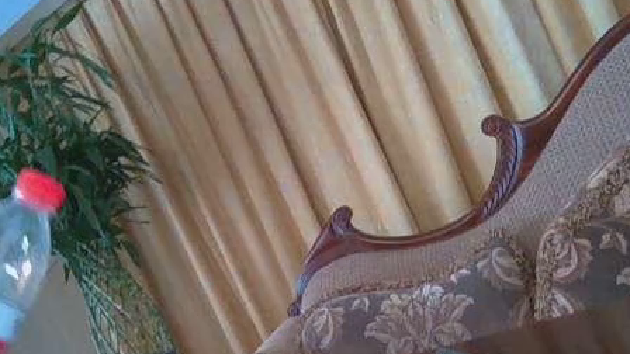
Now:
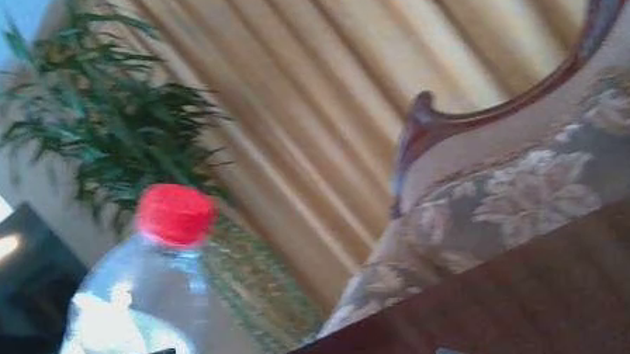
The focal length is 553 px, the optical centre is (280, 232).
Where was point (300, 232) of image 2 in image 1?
[197, 307]
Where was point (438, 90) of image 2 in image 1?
[357, 208]
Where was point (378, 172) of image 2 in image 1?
[286, 268]
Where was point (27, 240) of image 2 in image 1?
out of view
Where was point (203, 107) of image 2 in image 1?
[136, 162]
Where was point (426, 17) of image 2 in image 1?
[362, 142]
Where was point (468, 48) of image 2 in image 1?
[391, 179]
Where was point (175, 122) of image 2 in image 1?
[105, 169]
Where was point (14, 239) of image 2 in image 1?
out of view
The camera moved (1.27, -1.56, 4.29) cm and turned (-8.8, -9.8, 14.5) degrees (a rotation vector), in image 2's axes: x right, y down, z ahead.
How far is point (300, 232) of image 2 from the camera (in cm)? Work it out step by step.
In image 1: (197, 307)
Lens distortion: small
Without the rotation = (197, 307) rotated by (8.8, 9.8, -14.5) degrees = (302, 228)
Disparity in y = 228 - 232 = -4 px, too small to triangulate
Depth by eye ≈ 291.1 cm
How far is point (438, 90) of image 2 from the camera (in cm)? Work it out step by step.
In image 1: (357, 208)
Lens distortion: small
Without the rotation = (357, 208) rotated by (8.8, 9.8, -14.5) degrees = (438, 87)
Disparity in y = 87 - 90 = -3 px, too small to triangulate
Depth by eye ≈ 225.6 cm
